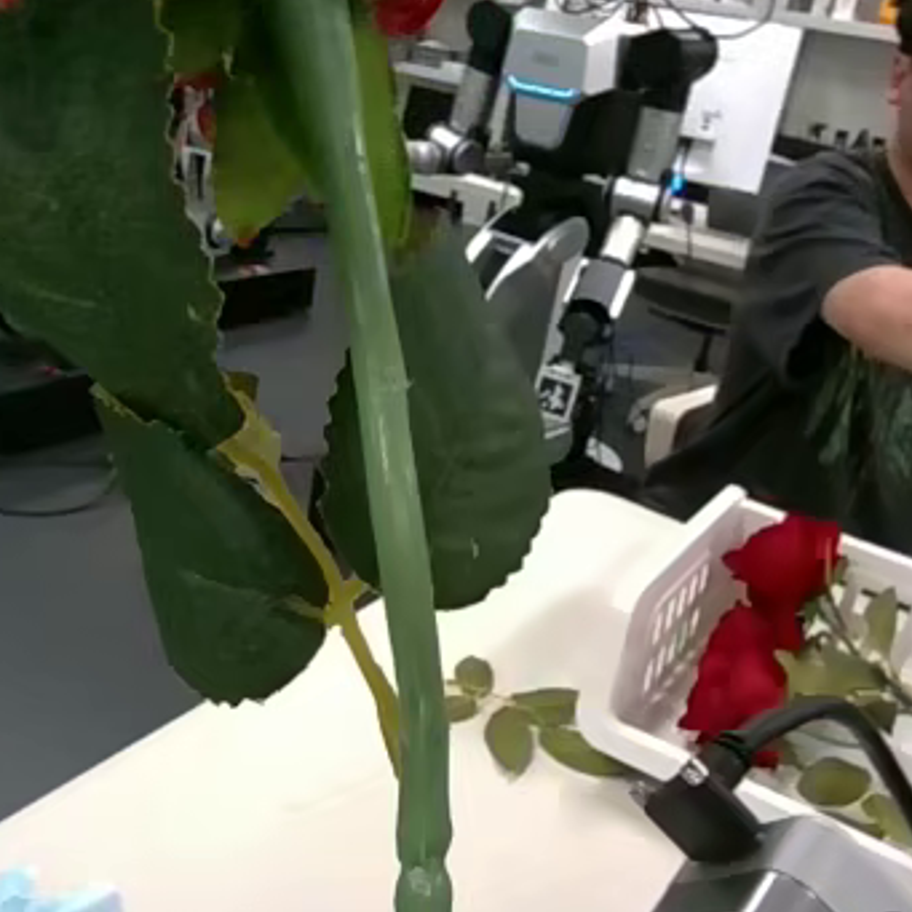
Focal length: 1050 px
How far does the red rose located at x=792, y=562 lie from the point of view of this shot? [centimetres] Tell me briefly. The red rose located at x=792, y=562 is at a depth of 79.0 centimetres.
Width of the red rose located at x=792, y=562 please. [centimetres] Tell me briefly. For the red rose located at x=792, y=562, the width is 8.5 centimetres.
